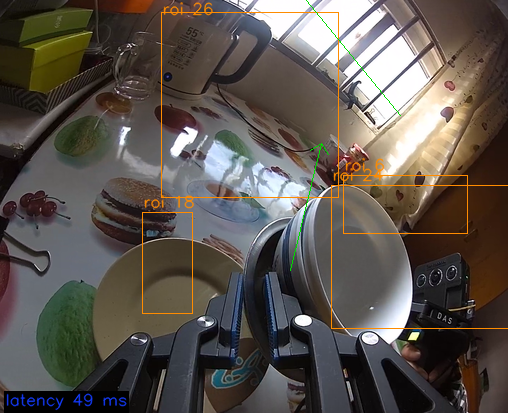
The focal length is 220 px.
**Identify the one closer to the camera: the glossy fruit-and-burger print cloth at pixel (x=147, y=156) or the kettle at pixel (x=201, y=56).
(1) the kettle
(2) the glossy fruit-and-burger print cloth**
(2) the glossy fruit-and-burger print cloth

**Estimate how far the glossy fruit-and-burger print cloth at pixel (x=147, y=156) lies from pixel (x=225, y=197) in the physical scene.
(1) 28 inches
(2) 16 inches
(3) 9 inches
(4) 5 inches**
(4) 5 inches

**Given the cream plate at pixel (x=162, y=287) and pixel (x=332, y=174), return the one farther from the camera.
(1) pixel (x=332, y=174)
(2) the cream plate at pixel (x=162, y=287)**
(1) pixel (x=332, y=174)

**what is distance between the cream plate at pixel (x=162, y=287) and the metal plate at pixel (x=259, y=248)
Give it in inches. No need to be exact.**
4 inches

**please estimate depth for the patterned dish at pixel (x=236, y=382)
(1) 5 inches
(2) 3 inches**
(1) 5 inches

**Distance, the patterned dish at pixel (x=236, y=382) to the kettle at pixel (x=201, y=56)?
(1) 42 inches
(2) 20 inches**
(2) 20 inches

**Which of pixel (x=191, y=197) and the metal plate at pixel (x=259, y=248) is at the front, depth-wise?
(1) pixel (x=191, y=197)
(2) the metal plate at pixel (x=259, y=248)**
(2) the metal plate at pixel (x=259, y=248)

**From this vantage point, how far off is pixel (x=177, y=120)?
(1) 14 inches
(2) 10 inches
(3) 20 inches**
(1) 14 inches

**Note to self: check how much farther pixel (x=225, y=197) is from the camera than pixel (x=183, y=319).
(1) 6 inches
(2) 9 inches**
(1) 6 inches

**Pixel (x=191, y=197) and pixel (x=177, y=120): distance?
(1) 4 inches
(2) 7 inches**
(2) 7 inches

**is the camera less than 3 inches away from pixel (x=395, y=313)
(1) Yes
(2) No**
(2) No

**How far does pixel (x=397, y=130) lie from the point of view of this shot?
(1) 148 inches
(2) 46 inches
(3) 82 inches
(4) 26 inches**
(4) 26 inches

